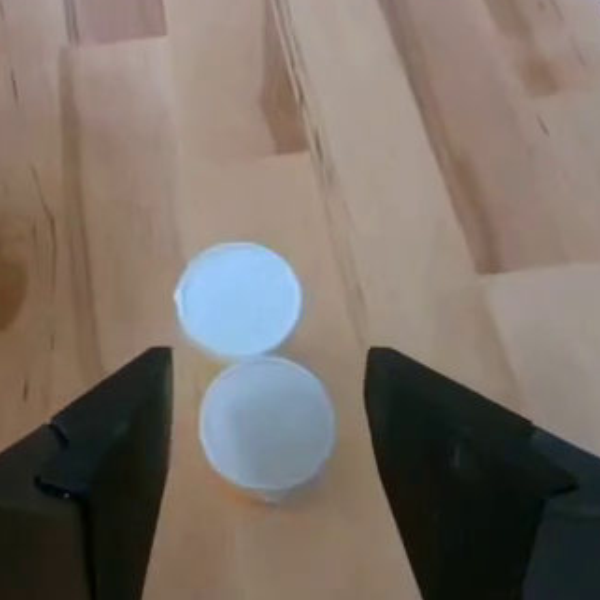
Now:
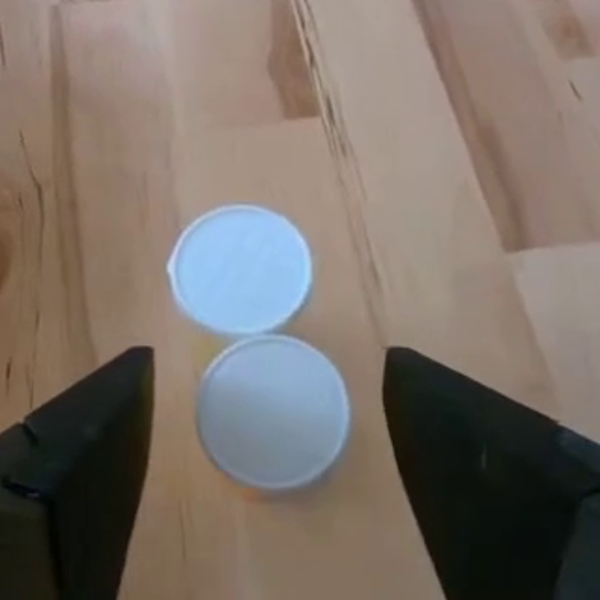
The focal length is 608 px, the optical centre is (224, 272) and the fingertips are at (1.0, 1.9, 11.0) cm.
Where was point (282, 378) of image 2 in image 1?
[275, 395]
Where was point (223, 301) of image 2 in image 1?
[223, 328]
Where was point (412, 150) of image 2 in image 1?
[393, 182]
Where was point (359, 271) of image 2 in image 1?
[346, 295]
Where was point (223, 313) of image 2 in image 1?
[223, 338]
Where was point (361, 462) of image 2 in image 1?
[345, 469]
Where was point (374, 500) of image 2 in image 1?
[357, 503]
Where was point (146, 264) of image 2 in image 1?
[153, 291]
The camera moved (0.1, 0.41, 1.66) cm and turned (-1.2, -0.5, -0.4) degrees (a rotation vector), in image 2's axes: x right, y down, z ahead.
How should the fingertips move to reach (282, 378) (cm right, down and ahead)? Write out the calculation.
Match in image 1: (275, 395)
Lens distortion: small
Without the rotation = (275, 395) rotated by (1.2, 0.5, 0.4) degrees = (279, 382)
Disparity in y = 382 − 378 = 4 px, too small to triangulate
Depth ≈ 10.4 cm
Right of the camera = (x − centre x) × depth / focal length = (282 − 224) × 10.4 / 608 = 1.0 cm
Down from the camera = (y − centre y) × depth / focal length = (378 − 272) × 10.4 / 608 = 1.8 cm
Offset = (right, down, depth) − fingertips = (1.0, 1.8, 10.4) − (1.0, 1.9, 11.0) = (0.0, -0.1, -0.6) cm
Between the fingers? yes
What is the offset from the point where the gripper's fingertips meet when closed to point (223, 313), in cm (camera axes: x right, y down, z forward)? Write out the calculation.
Match in image 1: (223, 338)
Lens distortion: small, but the parallax is too slight for a reliable depth
Depth ≈ 10.3 cm
Right of the camera = (x − centre x) × depth / focal length = (223 − 224) × 10.3 / 608 = 0.0 cm
Down from the camera = (y − centre y) × depth / focal length = (313 − 272) × 10.3 / 608 = 0.7 cm
Offset = (right, down, depth) − fingertips = (0.0, 0.7, 10.3) − (1.0, 1.9, 11.0) = (-1.0, -1.2, -0.7) cm
Between the fingers? maybe
